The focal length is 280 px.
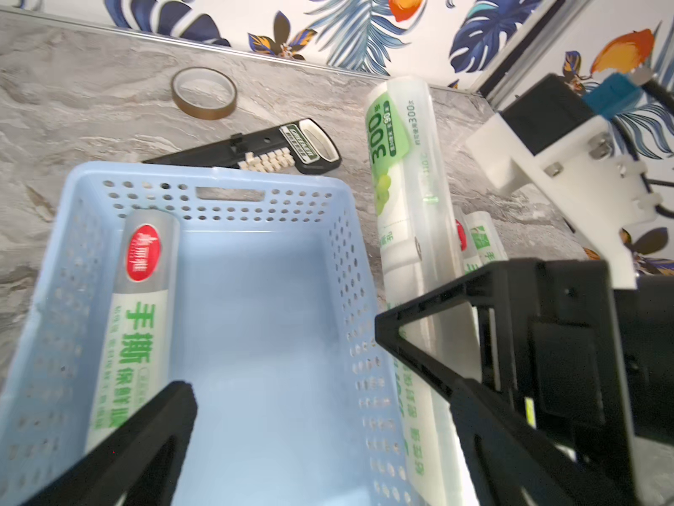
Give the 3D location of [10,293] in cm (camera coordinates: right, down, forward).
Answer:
(-28.6, 3.3, 23.6)

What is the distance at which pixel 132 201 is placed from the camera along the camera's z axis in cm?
25.4

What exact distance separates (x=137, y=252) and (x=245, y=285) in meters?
0.105

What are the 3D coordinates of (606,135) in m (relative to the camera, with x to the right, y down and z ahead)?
(0.120, -0.049, 0.130)

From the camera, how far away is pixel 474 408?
0.089m

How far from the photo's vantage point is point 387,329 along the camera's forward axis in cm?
16.6

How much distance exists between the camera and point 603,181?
128 millimetres

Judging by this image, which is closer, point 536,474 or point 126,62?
point 536,474

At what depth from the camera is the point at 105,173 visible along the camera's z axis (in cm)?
22.8

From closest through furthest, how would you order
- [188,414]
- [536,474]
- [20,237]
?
[536,474] < [188,414] < [20,237]

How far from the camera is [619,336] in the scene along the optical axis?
0.105 metres

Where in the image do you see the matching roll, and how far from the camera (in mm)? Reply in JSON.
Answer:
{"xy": [136, 306], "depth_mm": 233}

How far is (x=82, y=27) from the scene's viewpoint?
0.393 meters

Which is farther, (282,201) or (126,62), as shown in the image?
(126,62)

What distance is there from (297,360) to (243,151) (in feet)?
0.846

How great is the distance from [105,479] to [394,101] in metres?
0.204

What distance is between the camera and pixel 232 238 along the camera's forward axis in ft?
1.073

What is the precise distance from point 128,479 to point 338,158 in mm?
414
